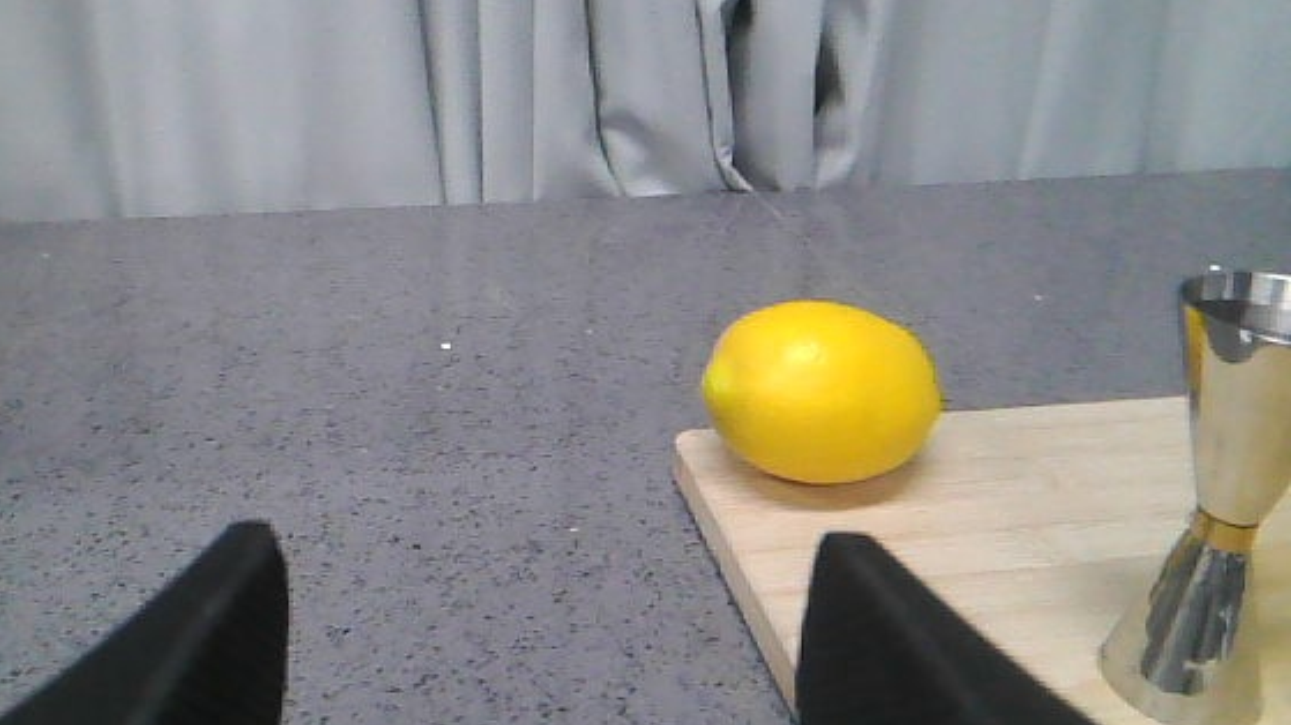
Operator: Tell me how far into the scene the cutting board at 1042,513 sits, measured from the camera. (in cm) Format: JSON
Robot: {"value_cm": 40.0}
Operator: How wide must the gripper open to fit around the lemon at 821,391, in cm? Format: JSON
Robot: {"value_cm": 7.7}
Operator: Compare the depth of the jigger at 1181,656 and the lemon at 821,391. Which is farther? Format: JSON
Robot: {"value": "lemon"}
